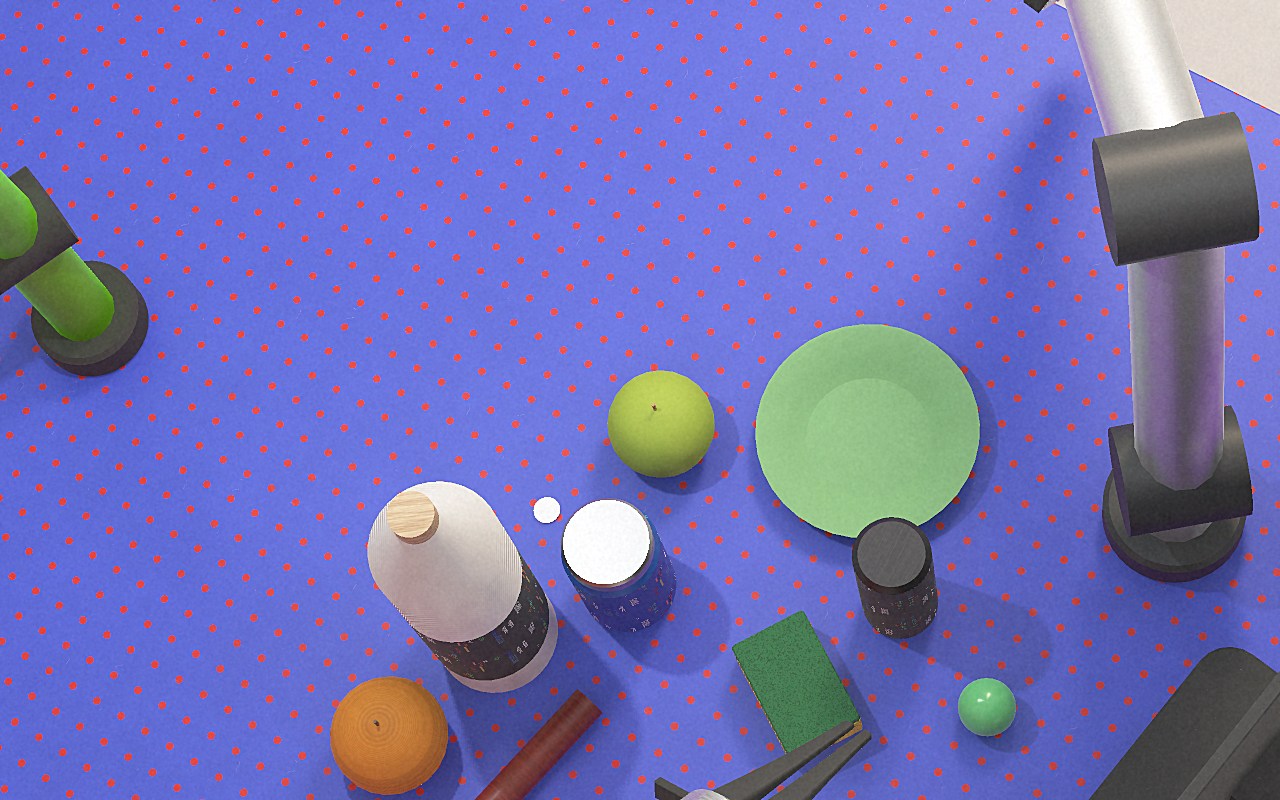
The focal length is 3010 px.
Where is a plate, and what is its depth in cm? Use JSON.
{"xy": [867, 429], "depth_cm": 215.2}
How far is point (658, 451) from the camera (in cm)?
210.8
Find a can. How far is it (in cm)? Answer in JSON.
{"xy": [895, 577], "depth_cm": 198.3}
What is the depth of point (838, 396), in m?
2.163
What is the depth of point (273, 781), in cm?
213.2
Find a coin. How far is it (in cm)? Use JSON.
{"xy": [547, 510], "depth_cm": 216.6}
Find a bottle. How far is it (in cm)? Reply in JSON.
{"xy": [463, 586], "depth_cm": 190.2}
